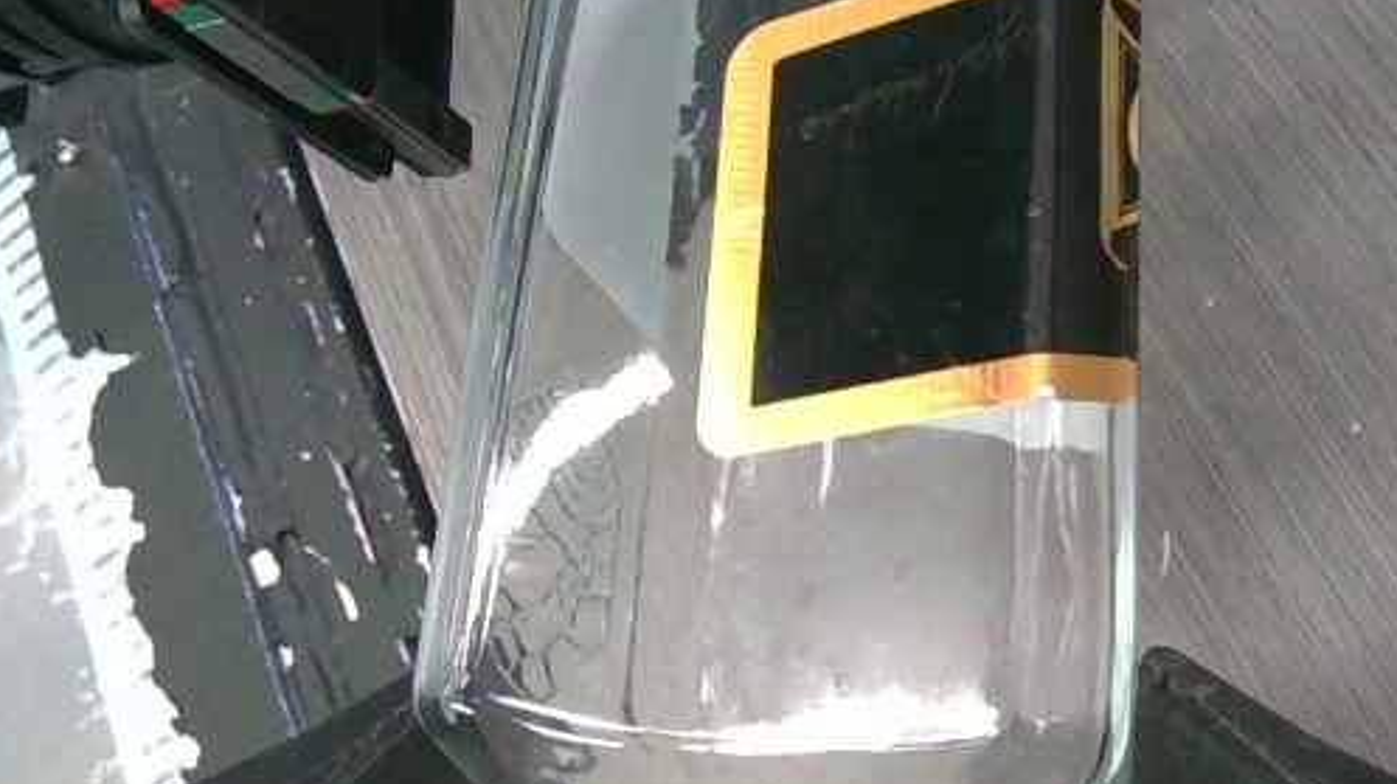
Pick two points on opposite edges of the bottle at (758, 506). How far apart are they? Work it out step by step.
True span ≈ 6.9 cm
Endpoints: (450, 503), (1130, 511)
Apparent span = sqrt((1130 - 450)^2 + (511 - 503)^2) = 680 px
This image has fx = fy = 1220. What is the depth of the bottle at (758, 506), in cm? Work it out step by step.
Distance = focal length * true span / apparent span = 1220 * 6.9 / 680 = 12.4 cm
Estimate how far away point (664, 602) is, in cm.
11.8
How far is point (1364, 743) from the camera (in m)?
0.265
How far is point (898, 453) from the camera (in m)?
0.115
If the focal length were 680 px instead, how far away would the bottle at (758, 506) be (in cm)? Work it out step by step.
Distance = focal length * true span / apparent span = 680 * 6.9 / 680 = 6.9 cm
